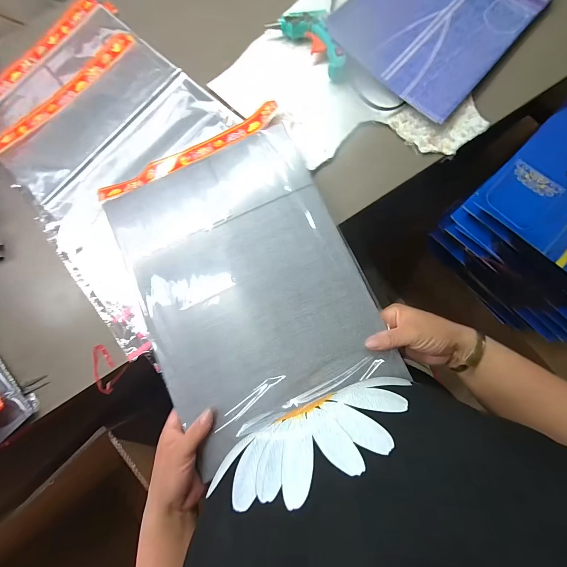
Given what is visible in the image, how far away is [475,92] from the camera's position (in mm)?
403

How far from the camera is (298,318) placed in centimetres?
33.9

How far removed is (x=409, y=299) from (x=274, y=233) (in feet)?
2.097

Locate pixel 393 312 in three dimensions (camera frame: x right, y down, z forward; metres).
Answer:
(0.140, 0.037, 0.348)

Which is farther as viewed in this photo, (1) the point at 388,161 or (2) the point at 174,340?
(1) the point at 388,161

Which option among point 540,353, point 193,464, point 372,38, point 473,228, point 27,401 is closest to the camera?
point 193,464

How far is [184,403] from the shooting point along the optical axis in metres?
0.330

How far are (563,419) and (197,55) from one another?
91.1 cm

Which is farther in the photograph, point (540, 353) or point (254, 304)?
point (540, 353)

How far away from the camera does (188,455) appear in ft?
0.999

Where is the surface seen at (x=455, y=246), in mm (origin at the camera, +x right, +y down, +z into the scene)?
(332, -72, 528)

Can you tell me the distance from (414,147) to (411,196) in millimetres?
440

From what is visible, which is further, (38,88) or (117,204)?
(38,88)

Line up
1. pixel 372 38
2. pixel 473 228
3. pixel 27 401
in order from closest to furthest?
pixel 27 401
pixel 372 38
pixel 473 228

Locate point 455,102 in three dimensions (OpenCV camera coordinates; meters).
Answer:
(0.238, -0.251, 0.379)

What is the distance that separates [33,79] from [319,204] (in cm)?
55.1

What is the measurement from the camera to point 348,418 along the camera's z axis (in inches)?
8.58

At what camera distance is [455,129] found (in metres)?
0.396

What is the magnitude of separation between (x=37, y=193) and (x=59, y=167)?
0.169 ft

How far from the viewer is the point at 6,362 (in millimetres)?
382

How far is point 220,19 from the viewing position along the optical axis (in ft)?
2.070

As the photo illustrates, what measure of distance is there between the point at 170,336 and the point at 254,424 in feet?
0.479

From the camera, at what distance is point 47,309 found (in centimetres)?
40.0
